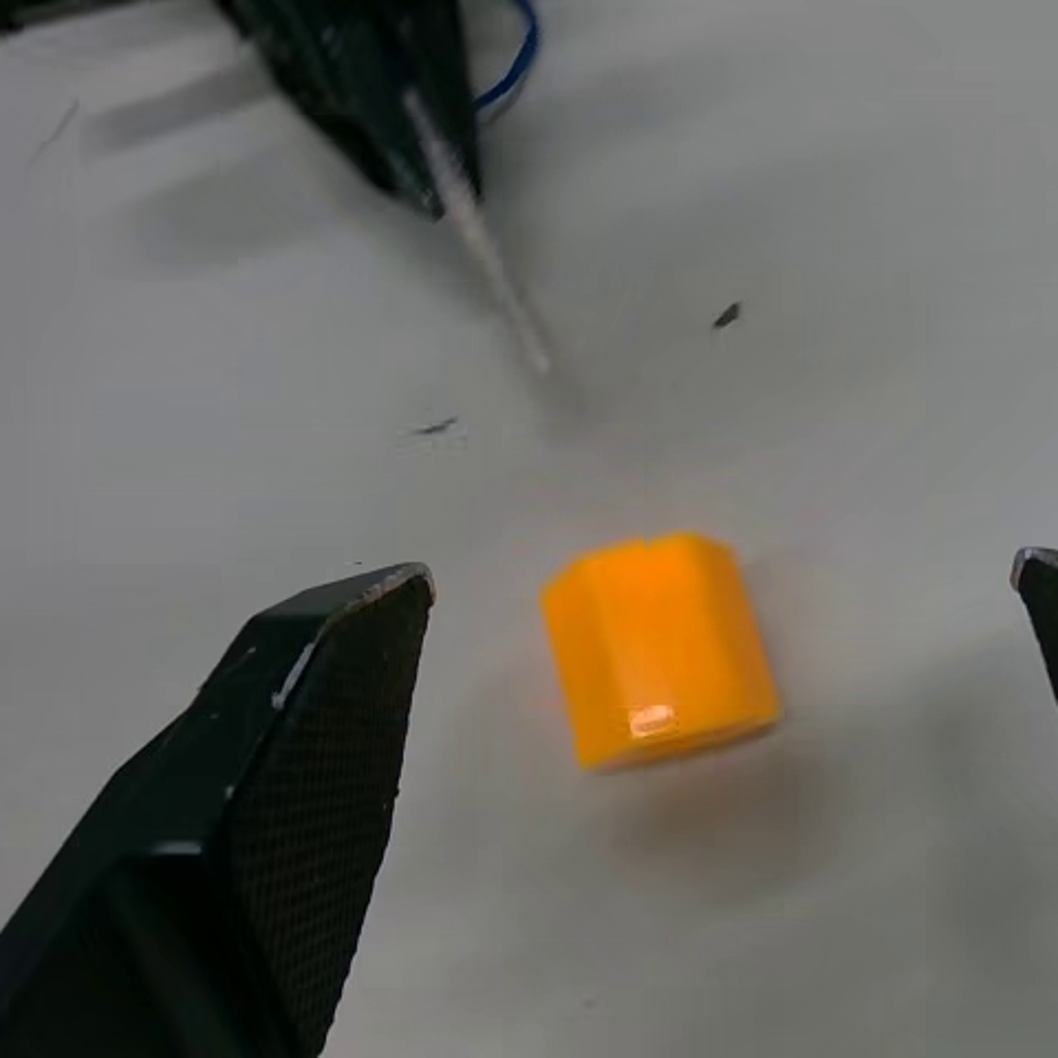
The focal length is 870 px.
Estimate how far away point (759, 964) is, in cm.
11.5
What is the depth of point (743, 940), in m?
0.117
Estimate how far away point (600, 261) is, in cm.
17.1
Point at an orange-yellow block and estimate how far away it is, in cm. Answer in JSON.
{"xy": [657, 644], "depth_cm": 11.9}
